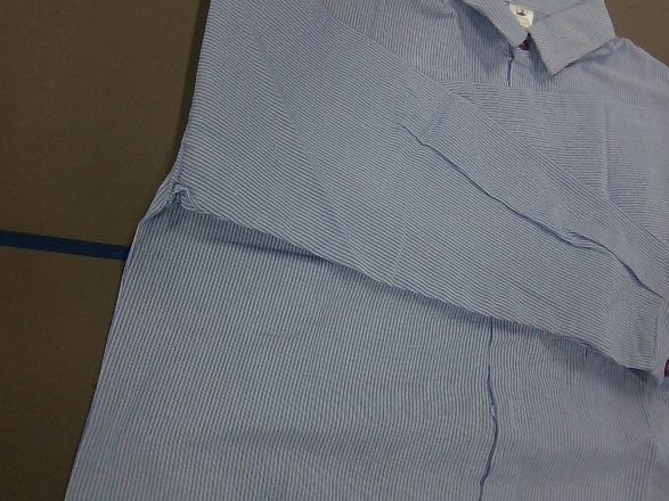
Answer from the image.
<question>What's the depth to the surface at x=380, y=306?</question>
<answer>approximately 38.6cm</answer>
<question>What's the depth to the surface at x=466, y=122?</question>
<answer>approximately 44.4cm</answer>
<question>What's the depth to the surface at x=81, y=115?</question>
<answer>approximately 36.4cm</answer>
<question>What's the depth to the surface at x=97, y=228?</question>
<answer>approximately 34.9cm</answer>
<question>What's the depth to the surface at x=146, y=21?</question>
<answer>approximately 39.5cm</answer>
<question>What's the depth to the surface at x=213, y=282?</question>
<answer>approximately 35.9cm</answer>
